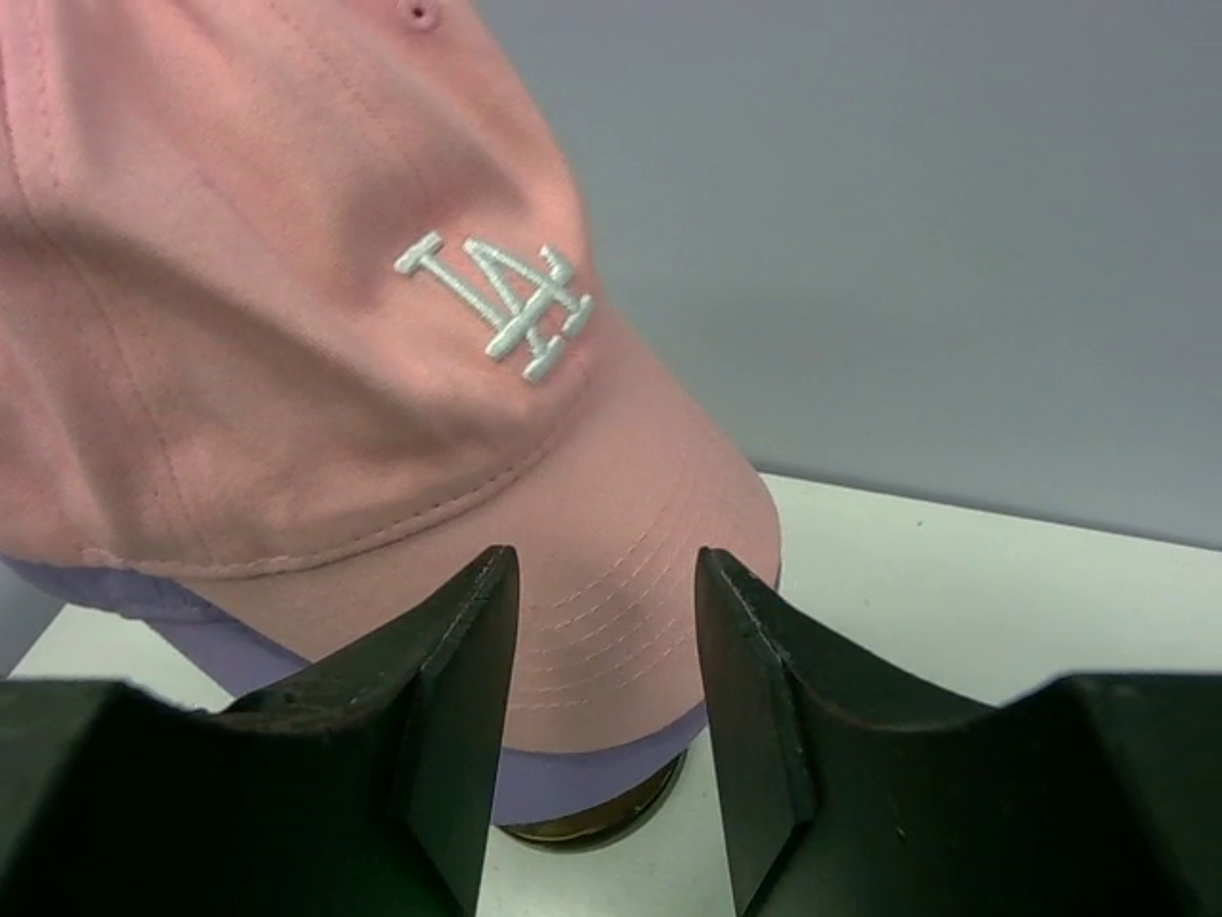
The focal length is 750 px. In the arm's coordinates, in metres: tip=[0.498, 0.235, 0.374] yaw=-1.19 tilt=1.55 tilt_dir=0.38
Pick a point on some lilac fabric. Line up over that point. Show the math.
Lilac fabric: at (541, 788)
Spot straight below the gripper: (633, 637)
Error right in the image ≈ -0.032 m
Error up in the image ≈ -0.023 m
Image right, in the arm's axes = (cos(yaw), sin(yaw)) = (cos(-1.19), sin(-1.19)) = (0.372, -0.928)
Image up, in the arm's axes = (-sin(yaw), cos(yaw)) = (0.928, 0.372)
Move = error right × image right + error up × image up = -0.032 × (0.372, -0.928) + (-0.023) × (0.928, 0.372) = (-0.033, 0.021) m
New position = tip + move = (0.498, 0.235) + (-0.033, 0.021) = (0.465, 0.256) m
Distance to move = √((-0.033)² + 0.021²) = 0.039 m
Lined up before moving (within 0.02 m)? 0.039 ≥ 0.02, so no
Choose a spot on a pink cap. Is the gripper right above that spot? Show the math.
Pink cap: at (319, 362)
Spot straight below the gripper: (633, 637)
Error right in the image ≈ -0.040 m
Error up in the image ≈ 0.019 m
Image right, in the arm's axes = (cos(yaw), sin(yaw)) = (cos(-1.19), sin(-1.19)) = (0.372, -0.928)
Image up, in the arm's axes = (-sin(yaw), cos(yaw)) = (0.928, 0.372)
Move = error right × image right + error up × image up = -0.040 × (0.372, -0.928) + 0.019 × (0.928, 0.372) = (0.003, 0.044) m
New position = tip + move = (0.498, 0.235) + (0.003, 0.044) = (0.501, 0.279) m
Distance to move = √(0.003² + 0.044²) = 0.044 m
Lined up (within 0.02 m)? 0.044 ≥ 0.02, so no
